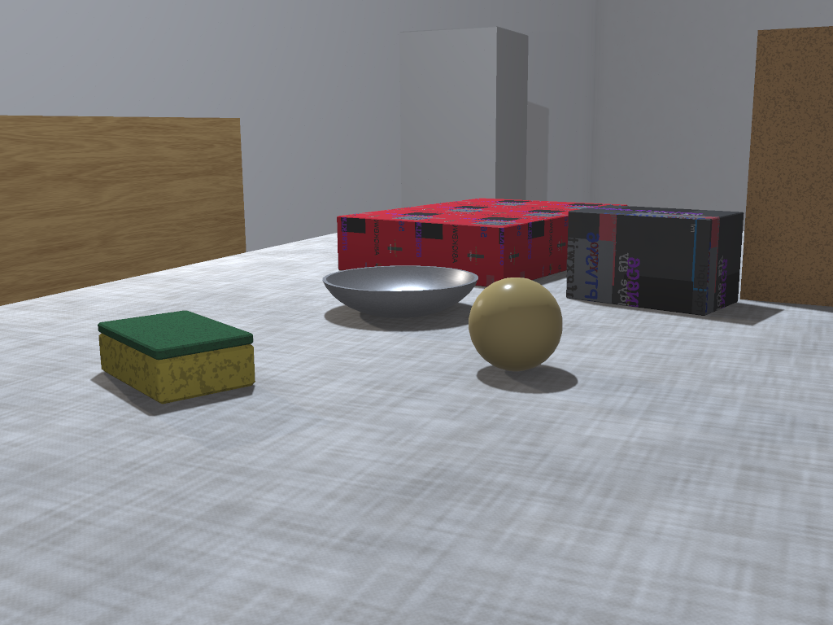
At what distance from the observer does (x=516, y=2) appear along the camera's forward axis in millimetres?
4666

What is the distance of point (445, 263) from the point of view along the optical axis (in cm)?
84.8

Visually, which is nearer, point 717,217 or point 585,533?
point 585,533

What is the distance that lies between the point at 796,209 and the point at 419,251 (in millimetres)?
340

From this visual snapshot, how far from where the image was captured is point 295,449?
0.410 metres

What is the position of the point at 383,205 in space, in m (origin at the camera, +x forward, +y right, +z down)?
(4.358, -0.162, -0.527)

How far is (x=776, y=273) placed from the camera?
73.8 centimetres

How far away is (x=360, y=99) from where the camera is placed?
13.727ft

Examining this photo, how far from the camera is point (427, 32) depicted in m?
3.572

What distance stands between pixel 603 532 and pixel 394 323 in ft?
1.207

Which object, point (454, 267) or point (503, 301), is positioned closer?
point (503, 301)

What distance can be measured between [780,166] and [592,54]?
460.5 centimetres

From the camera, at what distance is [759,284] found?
2.447 feet

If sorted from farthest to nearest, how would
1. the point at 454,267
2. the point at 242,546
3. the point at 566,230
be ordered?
the point at 566,230, the point at 454,267, the point at 242,546

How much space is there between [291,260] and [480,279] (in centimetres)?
27.1

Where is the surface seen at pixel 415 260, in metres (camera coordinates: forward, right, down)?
(0.869, -0.001, -0.052)

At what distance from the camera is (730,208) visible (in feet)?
14.776
